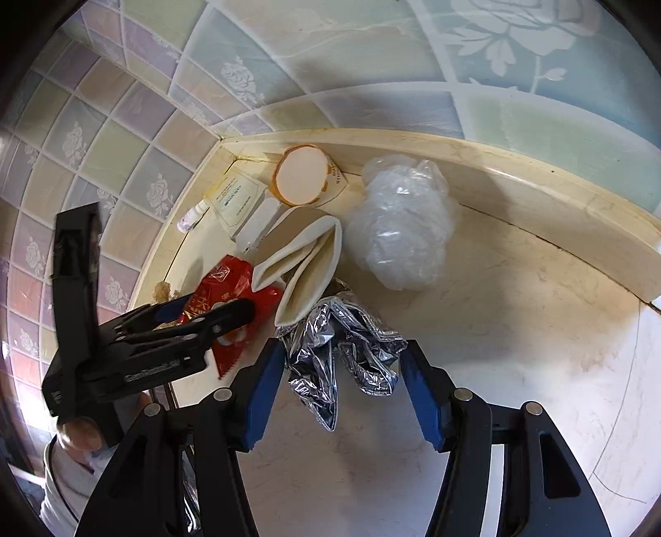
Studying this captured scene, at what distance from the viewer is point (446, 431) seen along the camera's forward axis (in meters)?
0.065

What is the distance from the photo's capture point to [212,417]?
0.207 ft

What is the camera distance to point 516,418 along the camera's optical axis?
0.204 feet

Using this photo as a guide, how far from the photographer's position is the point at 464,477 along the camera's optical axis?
0.042 m

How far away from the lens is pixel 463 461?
47 mm

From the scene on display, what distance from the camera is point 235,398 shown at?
2.98 inches

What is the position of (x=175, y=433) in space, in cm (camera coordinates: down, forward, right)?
(5.0, 5.9, -5.3)

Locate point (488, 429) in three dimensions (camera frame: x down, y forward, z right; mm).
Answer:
(44, 56, 44)

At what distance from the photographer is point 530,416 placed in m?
0.057

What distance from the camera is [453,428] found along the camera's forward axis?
0.065m

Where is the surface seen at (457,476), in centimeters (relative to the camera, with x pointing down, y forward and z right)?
(4.8, 4.3, 2.9)

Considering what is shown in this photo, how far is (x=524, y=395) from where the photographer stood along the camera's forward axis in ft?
0.325
